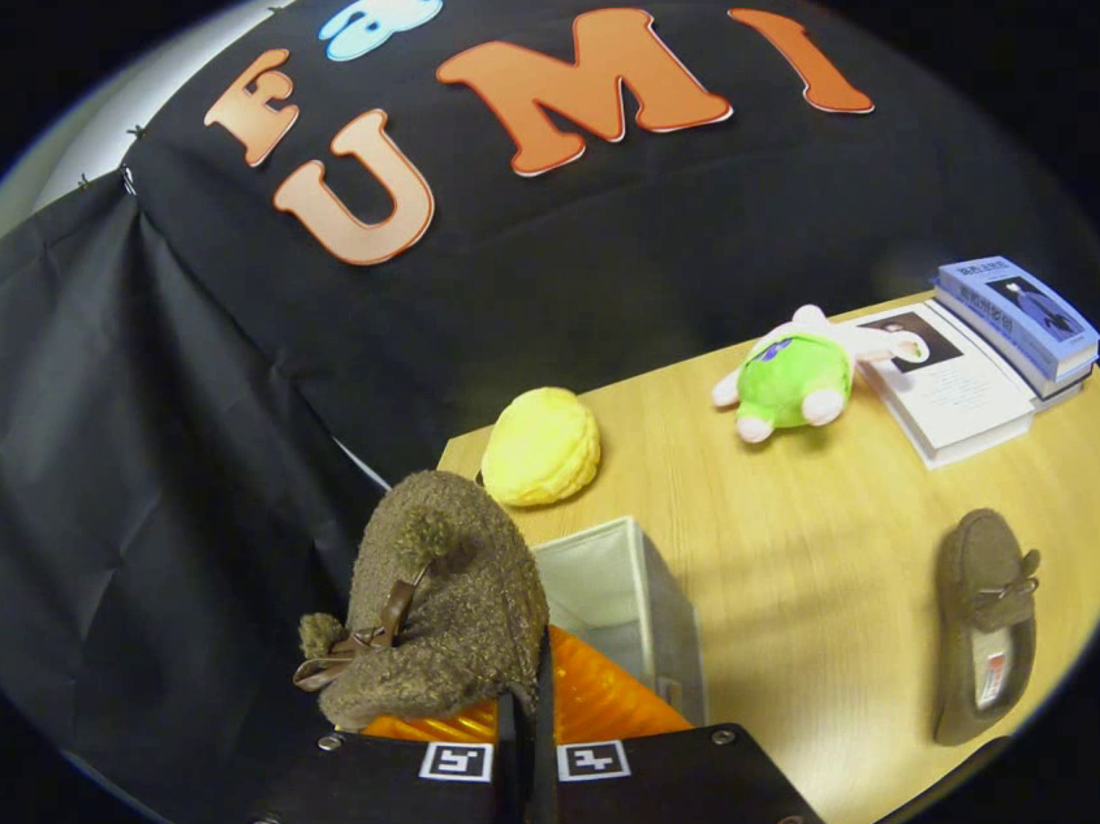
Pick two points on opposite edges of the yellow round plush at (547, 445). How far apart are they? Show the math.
Physical size ≈ 14.9 cm
Opposite edges: (481, 462), (599, 433)
Apparent size = √((599 - 481)² + (462 - 433)²) = 122 px
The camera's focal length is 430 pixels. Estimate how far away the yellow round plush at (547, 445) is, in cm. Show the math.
Distance = focal length × physical size / apparent size = 430 × 14.9 / 122 = 52.5 cm
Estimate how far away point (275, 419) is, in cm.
81.0
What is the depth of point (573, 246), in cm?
61.0
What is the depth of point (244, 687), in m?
0.569
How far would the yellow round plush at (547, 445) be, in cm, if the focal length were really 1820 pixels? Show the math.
Distance = focal length × physical size / apparent size = 1820 × 14.9 / 122 = 222.3 cm
